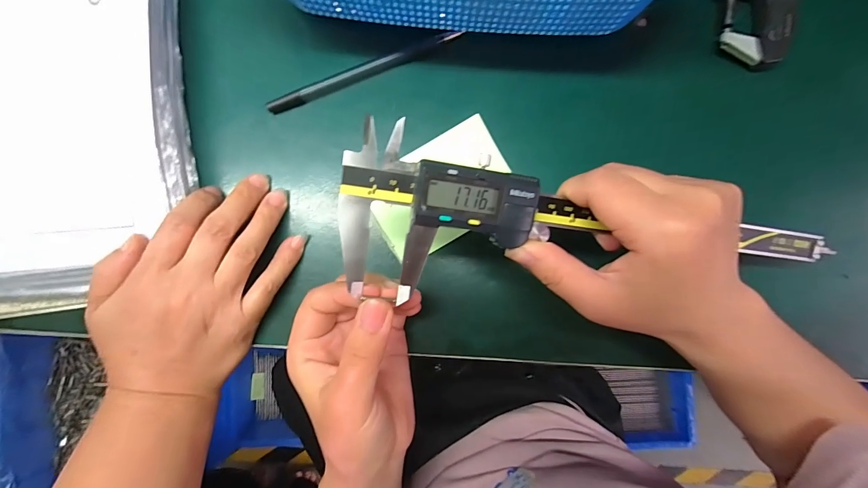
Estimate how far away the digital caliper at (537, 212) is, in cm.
19.5
